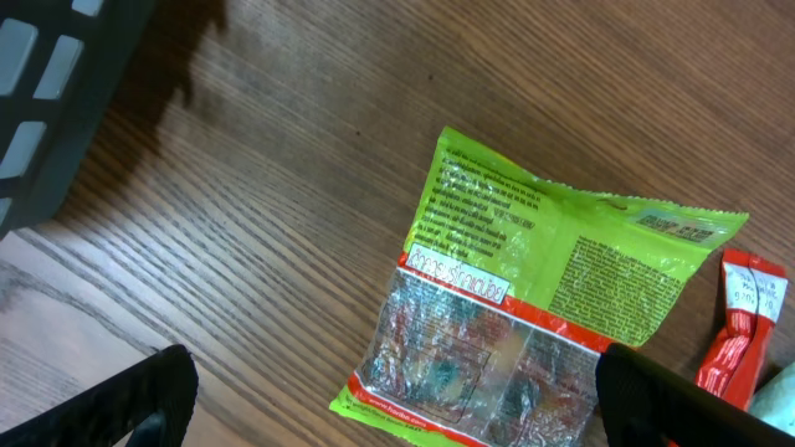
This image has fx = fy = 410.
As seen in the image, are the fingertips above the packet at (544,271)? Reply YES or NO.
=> NO.
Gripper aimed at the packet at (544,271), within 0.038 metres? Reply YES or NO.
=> NO.
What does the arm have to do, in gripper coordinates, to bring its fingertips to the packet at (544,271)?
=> 0.069 metres to the right, then 0.031 metres down, then 0.090 metres forward.
